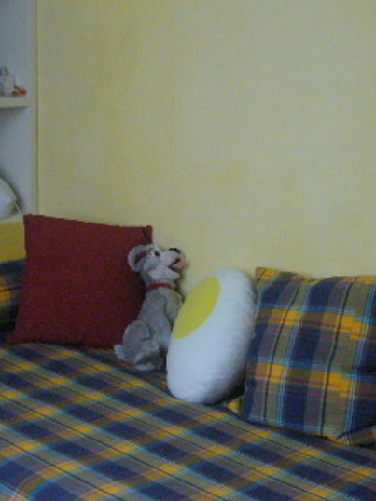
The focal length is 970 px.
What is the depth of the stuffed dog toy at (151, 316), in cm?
275.4
